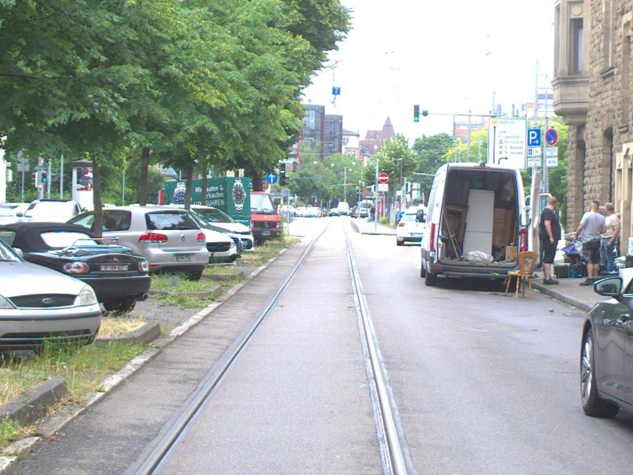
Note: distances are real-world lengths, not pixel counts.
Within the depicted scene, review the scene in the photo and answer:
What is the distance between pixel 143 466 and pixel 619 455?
3.10 metres

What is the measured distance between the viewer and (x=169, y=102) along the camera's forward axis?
30922mm

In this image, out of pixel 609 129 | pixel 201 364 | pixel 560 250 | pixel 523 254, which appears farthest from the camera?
pixel 609 129

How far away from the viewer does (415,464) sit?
1103 centimetres

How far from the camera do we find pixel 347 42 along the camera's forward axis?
6489cm

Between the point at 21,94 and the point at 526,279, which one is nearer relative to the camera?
the point at 21,94

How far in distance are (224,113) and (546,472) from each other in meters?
27.0

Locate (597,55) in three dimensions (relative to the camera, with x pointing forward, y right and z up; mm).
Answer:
(49832, 7762, 4987)

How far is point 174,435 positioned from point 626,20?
36118 millimetres

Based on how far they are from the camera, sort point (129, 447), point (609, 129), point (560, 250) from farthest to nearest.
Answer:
point (609, 129) → point (560, 250) → point (129, 447)

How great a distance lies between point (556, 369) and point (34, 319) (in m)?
5.49

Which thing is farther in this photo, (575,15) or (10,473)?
(575,15)

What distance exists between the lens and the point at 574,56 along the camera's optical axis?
51046 millimetres

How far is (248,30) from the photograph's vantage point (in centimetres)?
3776

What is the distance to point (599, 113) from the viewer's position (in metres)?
49.7

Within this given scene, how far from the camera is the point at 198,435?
478 inches

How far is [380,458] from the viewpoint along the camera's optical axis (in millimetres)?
11126

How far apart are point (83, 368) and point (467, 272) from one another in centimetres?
2071

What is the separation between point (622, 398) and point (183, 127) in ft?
61.7

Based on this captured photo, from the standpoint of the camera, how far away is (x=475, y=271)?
36148 millimetres

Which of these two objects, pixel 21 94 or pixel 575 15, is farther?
pixel 575 15

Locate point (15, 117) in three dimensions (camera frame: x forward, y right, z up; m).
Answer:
(20.11, -3.35, 1.33)

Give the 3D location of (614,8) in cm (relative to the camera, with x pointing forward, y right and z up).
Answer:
(4785, 792, 603)
